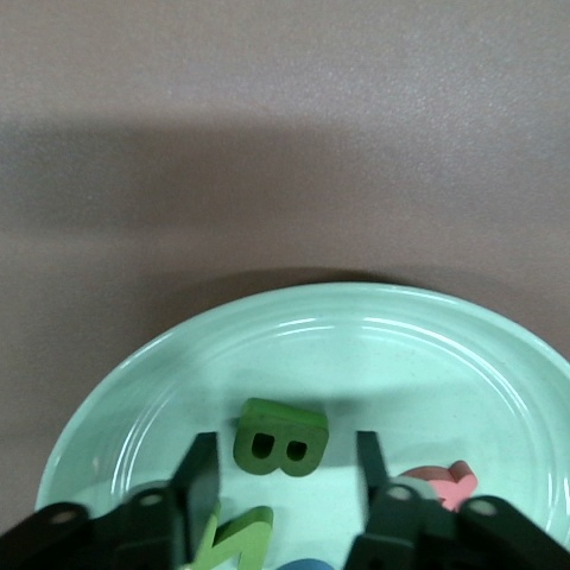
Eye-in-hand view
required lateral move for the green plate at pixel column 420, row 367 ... right
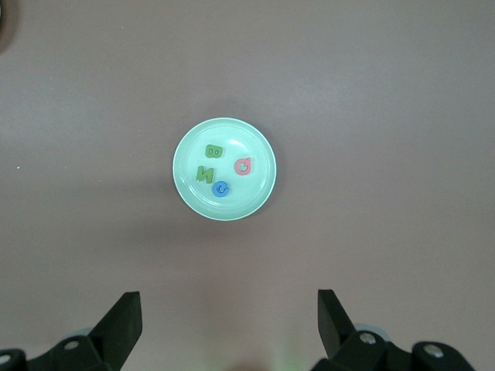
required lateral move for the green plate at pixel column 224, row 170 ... left
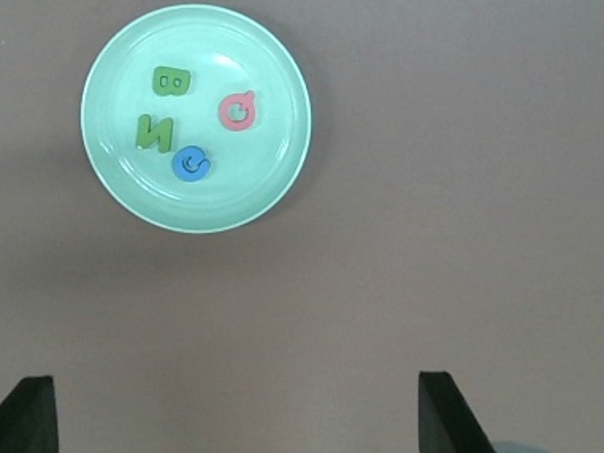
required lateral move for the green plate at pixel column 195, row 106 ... left
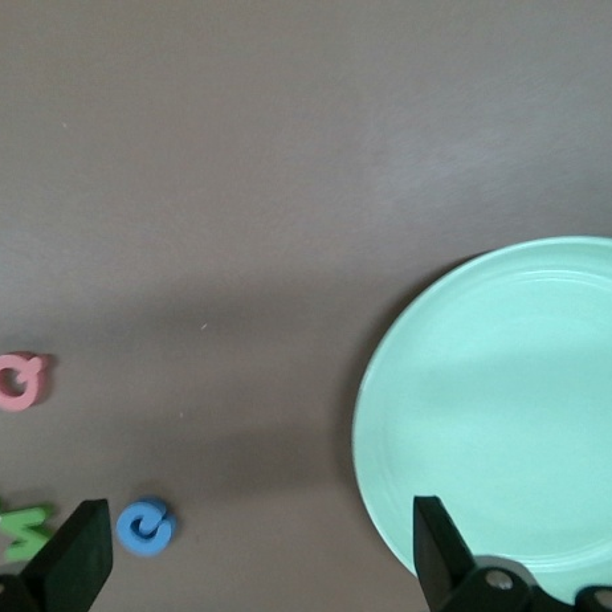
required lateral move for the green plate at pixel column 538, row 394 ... right
